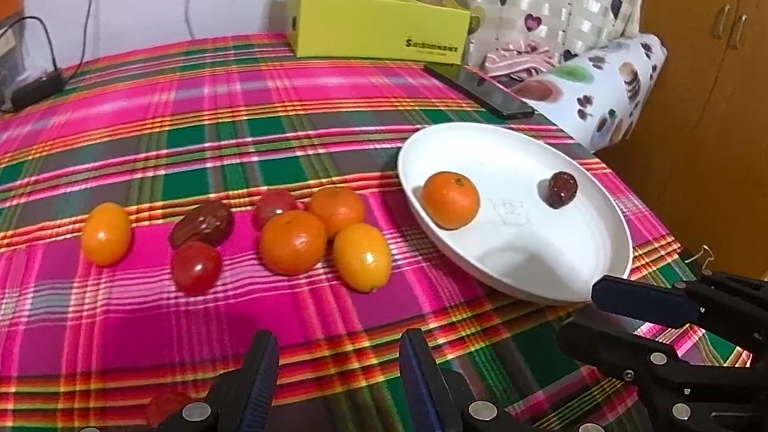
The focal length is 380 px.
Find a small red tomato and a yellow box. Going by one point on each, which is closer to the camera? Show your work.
Small red tomato: pixel (194, 265), depth ≈ 18.6 cm
Yellow box: pixel (350, 7), depth ≈ 44.4 cm
Comparison: 18.6 < 44.4
Answer: small red tomato
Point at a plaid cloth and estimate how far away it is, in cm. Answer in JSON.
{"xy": [143, 131], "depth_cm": 31.8}
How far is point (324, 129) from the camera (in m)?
0.34
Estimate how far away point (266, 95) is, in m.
0.38
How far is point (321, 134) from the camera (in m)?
0.33
